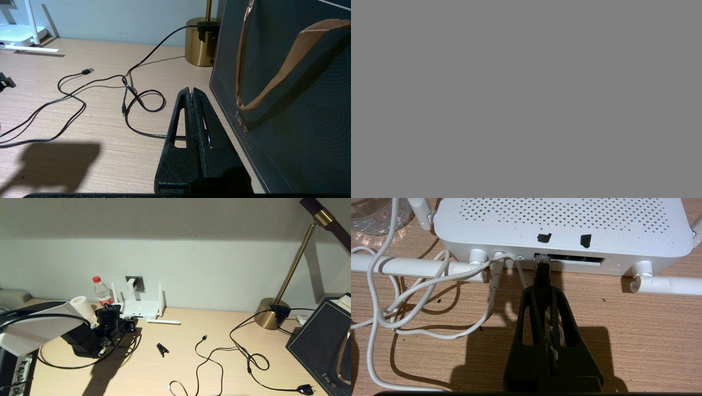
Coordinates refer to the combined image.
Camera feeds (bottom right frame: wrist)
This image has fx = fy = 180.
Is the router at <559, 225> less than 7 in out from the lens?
yes
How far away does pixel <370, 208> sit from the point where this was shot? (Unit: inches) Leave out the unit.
7.1
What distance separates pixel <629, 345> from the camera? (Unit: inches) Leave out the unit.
5.8
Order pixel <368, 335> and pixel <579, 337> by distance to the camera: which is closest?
pixel <579, 337>
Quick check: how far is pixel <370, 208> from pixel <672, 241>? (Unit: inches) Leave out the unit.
11.0
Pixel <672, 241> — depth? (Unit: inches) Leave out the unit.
5.2
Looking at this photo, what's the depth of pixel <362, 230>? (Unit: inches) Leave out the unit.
6.8
